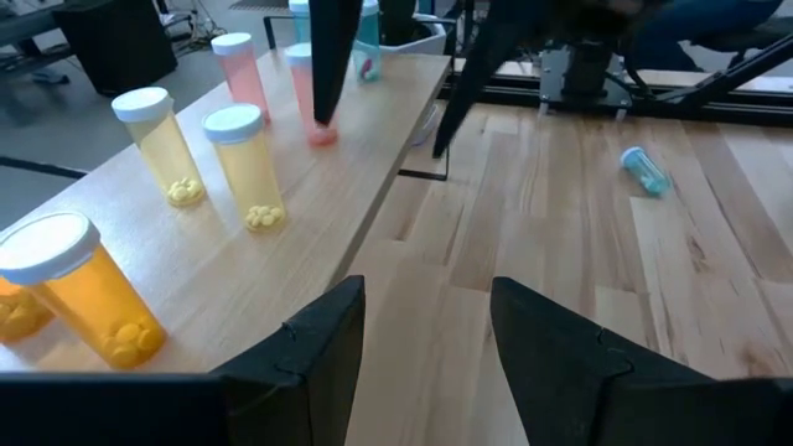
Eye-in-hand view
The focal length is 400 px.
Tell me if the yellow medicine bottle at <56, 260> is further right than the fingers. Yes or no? No.
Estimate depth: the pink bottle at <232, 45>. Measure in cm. 26.3 cm from the camera.
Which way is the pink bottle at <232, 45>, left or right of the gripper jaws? The answer is left.
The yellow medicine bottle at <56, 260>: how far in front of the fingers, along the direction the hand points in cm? It's 1.0 cm.
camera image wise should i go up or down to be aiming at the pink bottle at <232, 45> Up, in its own frame.
